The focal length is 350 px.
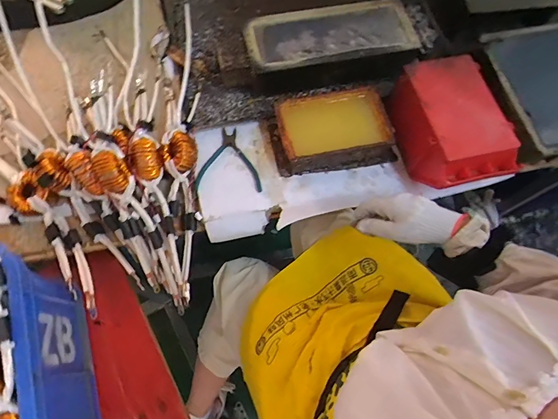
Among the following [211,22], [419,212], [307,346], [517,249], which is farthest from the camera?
[211,22]

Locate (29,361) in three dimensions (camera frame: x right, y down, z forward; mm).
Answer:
(-323, 197, 460)

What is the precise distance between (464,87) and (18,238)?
0.847m

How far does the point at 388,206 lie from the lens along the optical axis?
1.658 ft

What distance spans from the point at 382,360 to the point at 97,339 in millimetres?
548

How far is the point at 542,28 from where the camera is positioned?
2.586 ft

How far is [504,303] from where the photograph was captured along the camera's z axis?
0.291m

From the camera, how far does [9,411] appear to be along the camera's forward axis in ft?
1.419

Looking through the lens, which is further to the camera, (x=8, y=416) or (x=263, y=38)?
(x=263, y=38)

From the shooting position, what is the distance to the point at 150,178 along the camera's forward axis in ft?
2.096

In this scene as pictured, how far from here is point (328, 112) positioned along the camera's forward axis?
2.247ft

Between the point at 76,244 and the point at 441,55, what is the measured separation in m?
0.801

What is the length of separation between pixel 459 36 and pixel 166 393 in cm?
101.6

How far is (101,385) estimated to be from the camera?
613mm

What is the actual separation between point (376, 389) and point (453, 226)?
0.288 m

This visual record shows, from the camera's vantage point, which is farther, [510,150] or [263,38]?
[263,38]

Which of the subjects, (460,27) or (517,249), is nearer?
(517,249)

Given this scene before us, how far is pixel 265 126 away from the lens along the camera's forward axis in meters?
0.728

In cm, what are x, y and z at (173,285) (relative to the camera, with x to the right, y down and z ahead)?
(-18.6, 13.5, 63.0)

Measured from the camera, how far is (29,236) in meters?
0.662

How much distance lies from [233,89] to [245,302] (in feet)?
1.496

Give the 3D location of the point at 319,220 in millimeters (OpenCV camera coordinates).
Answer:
(80, 22, 705)

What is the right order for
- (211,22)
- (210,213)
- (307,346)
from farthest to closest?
(211,22) > (210,213) > (307,346)
